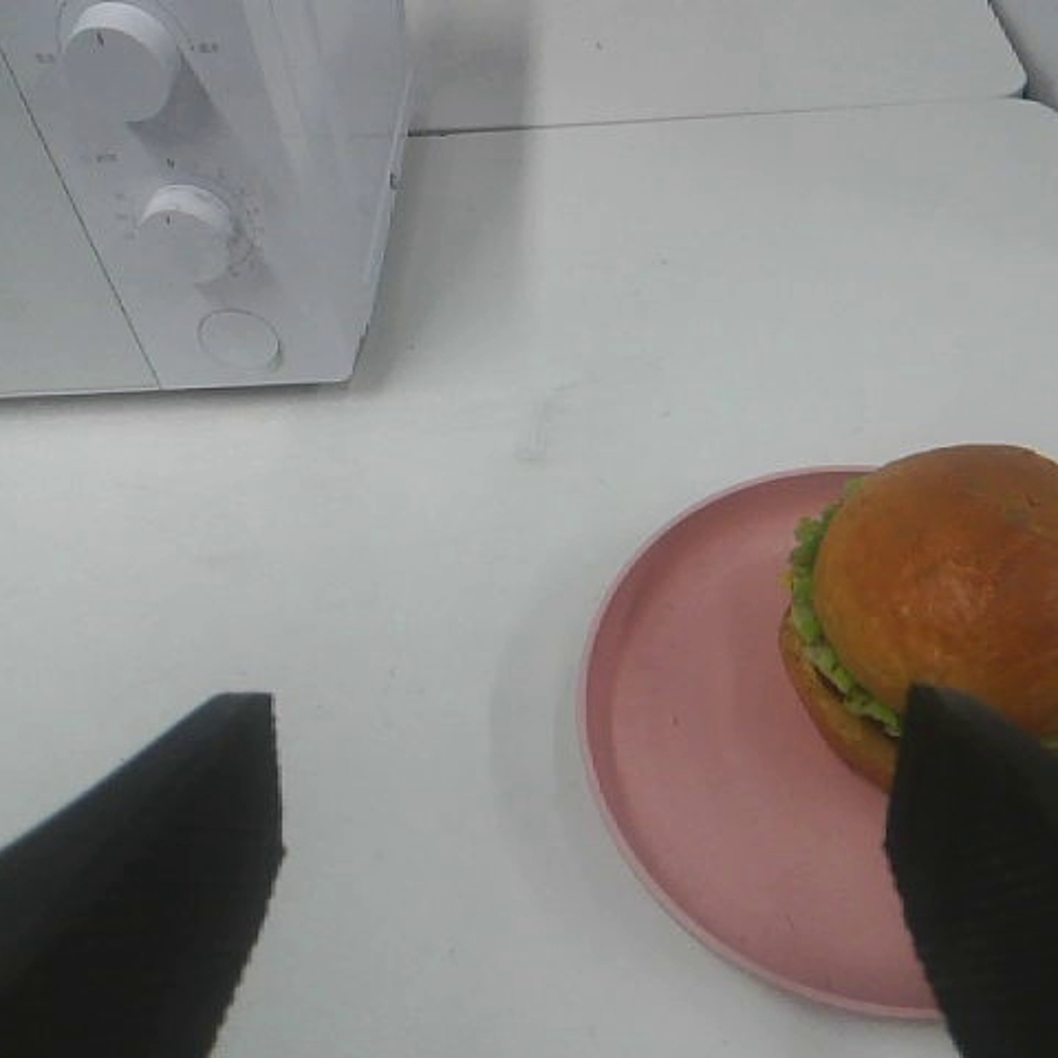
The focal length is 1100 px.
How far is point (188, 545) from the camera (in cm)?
48.6
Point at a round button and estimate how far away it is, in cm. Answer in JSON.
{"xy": [241, 340], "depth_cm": 50.3}
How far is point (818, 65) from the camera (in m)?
0.719
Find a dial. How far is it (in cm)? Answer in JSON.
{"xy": [188, 230], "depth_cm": 44.0}
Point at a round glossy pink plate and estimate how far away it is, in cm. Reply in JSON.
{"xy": [750, 832], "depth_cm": 38.1}
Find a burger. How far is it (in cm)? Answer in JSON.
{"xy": [970, 567], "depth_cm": 32.3}
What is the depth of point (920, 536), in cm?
33.4
